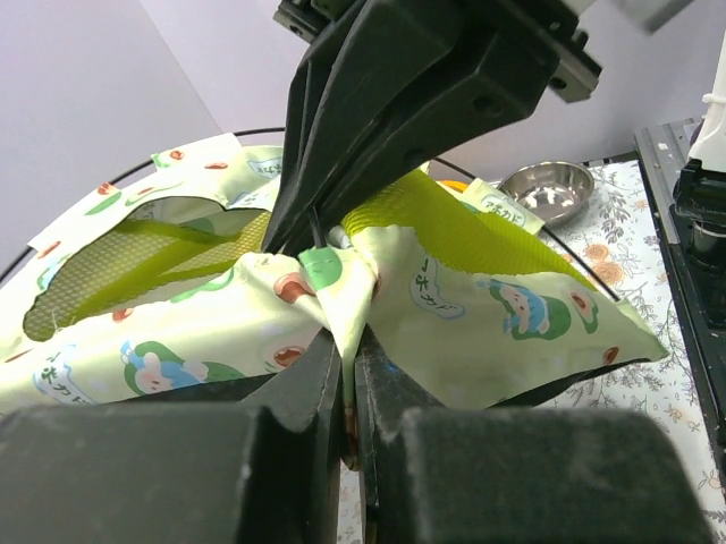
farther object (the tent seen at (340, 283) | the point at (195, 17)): point at (195, 17)
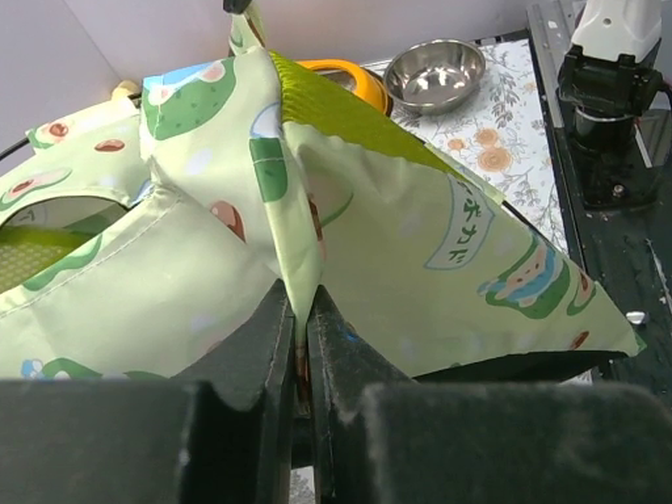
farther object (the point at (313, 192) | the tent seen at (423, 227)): tent seen at (423, 227)
